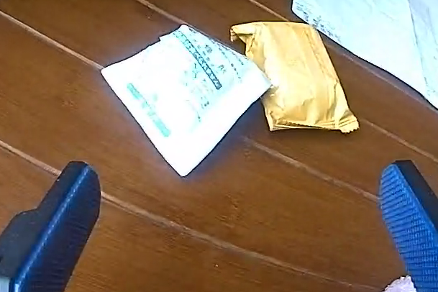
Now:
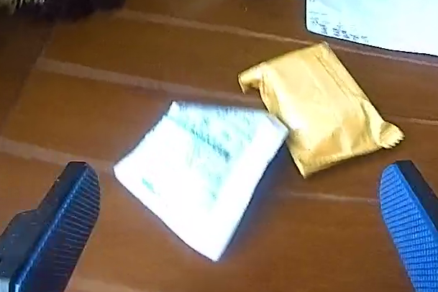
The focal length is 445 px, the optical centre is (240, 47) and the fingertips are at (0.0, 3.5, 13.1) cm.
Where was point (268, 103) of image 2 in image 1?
[252, 58]
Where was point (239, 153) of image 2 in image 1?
[228, 88]
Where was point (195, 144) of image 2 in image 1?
[195, 65]
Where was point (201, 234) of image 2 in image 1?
[177, 150]
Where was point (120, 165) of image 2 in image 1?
[110, 68]
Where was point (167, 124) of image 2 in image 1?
[170, 40]
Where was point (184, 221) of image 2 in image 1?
[164, 132]
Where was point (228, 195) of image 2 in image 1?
[209, 122]
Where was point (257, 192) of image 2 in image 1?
[232, 130]
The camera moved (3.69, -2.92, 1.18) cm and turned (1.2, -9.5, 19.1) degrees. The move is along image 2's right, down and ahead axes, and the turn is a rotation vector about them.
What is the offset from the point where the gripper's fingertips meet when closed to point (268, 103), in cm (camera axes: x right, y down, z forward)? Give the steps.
Match in image 1: (252, 58)
Lens distortion: small
Corrected for the turn = (252, 58) rotated by (-1.2, 9.5, -19.1) degrees = (330, 50)
Disparity in x = 330 − 268 = 62 px
Pixels from centre = 330 − 240 = 90 px
Depth = (focal length × move right − pixels from centre × move ahead) ÷ disparity = (445 × 3.69 − 90 × 1.18) ÷ 62 = (1642.05 − 106.2) ÷ 62 = 1535.85 ÷ 62 = 24.8 cm
Right of the camera = (x − centre x) × depth ÷ focal length = (268 − 240) × 24.8 ÷ 445 = 1.6 cm
Down from the camera = (y − centre y) × depth ÷ focal length = (103 − 47) × 24.8 ÷ 445 = 3.1 cm
Offset = (right, down, depth) − fingertips = (1.6, 3.1, 24.8) − (0.0, 3.5, 13.1) = (1.6, -0.4, 11.7) cm
If I closed now, would that point be between the fingertips? no
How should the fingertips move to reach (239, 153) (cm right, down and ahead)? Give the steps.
Match in image 1: (228, 88)
Lens distortion: small
Corrected for the turn = (228, 88) rotated by (-1.2, 9.5, -19.1) degrees = (317, 87)
Disparity in x = 317 − 239 = 78 px
Pixels from centre = 317 − 240 = 77 px
Depth = (focal length × move right − pixels from centre × move ahead) ÷ disparity = (445 × 3.69 − 77 × 1.18) ÷ 78 = (1642.05 − 90.86) ÷ 78 = 1551.19 ÷ 78 = 19.9 cm
Right of the camera = (x − centre x) × depth ÷ focal length = (239 − 240) × 19.9 ÷ 445 = 0.0 cm
Down from the camera = (y − centre y) × depth ÷ focal length = (153 − 47) × 19.9 ÷ 445 = 4.7 cm
Offset = (right, down, depth) − fingertips = (0.0, 4.7, 19.9) − (0.0, 3.5, 13.1) = (0.0, 1.2, 6.8) cm
If I closed now, would that point be between the fingertips? no
